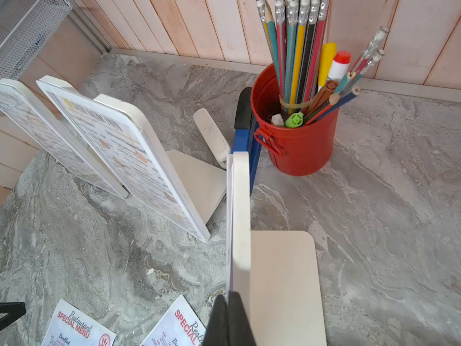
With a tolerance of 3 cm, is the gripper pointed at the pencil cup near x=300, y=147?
No.
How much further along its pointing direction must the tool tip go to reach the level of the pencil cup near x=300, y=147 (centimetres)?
About 18.0 cm.
